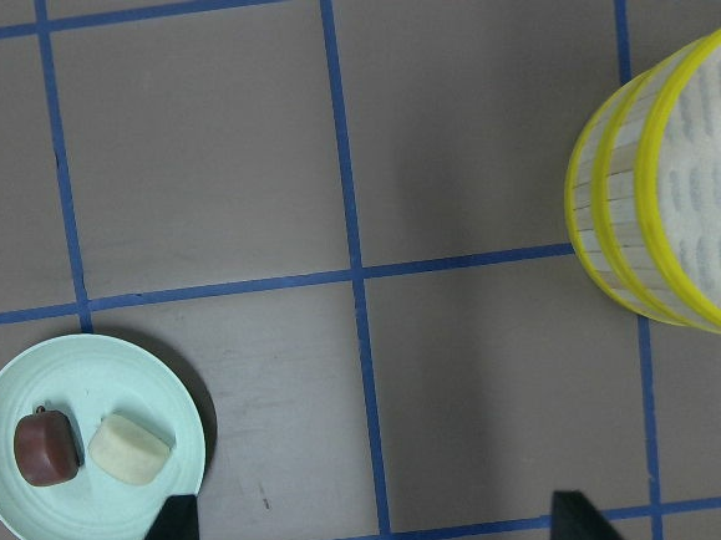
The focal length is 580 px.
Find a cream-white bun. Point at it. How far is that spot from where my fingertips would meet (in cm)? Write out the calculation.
Where the fingertips would meet: pixel (370, 507), depth ≈ 16.0 cm
Cream-white bun: pixel (132, 449), depth ≈ 47.4 cm
Forward = object depth − fingertip depth = 47.4 − 16.0 = 31.4 cm
Right of the fingertips ≈ -17.3 cm
Down from the fingertips ≈ 6.7 cm
Straight-line distance = √(forward² + right² + down²) = √(31.4² + (-17.3)² + 6.7²) = 36.5 cm
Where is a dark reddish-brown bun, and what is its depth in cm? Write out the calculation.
Location: (46, 449)
Opposite edges: (37, 413), (53, 484)
Span in pixels = √((53 − 37)² + (484 − 413)²) = 73 px
Physical span ≈ 6.1 cm
Distance = focal length × physical span ÷ span in pixels = 580 × 6.1 ÷ 73 = 48.5 cm
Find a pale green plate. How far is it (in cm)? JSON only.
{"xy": [50, 529], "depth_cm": 51.0}
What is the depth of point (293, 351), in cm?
50.6
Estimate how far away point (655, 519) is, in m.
0.511
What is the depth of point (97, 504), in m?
0.516
